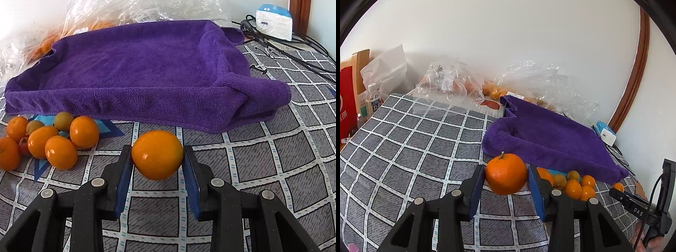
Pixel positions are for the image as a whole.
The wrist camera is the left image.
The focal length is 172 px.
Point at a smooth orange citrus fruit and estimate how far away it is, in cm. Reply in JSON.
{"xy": [157, 154], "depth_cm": 9.6}
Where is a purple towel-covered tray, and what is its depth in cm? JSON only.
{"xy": [143, 67], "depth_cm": 24.1}
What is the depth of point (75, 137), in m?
0.14
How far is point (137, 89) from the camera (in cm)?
15.6
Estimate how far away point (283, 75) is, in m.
0.19
